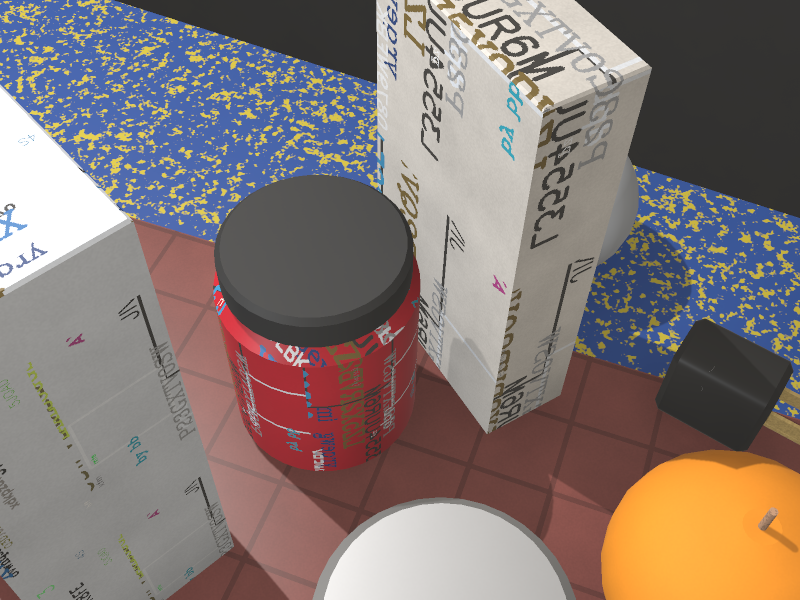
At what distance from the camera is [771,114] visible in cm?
71.6

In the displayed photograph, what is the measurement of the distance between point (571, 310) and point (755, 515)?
92mm

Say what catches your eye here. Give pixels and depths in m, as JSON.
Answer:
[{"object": "box", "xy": [503, 180], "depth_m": 0.277}, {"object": "jar", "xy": [319, 319], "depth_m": 0.290}]

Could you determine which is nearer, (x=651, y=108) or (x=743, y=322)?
(x=743, y=322)

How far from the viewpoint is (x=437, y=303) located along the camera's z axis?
0.364 m

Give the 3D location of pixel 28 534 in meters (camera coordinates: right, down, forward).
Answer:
(-0.097, 0.061, 0.252)

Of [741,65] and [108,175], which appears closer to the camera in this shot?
[108,175]

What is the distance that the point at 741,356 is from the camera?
0.354m

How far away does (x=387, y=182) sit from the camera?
1.175 ft

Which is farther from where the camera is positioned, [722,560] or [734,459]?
[734,459]

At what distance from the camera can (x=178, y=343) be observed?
40.0cm

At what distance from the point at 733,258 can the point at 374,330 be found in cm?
20.5

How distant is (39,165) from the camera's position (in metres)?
0.215

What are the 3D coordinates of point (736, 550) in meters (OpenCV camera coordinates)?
(0.096, 0.071, 0.274)

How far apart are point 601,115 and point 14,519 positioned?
7.29 inches

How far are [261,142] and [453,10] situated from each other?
223 millimetres

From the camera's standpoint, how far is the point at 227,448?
0.371 meters

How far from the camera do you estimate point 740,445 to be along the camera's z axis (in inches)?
14.39
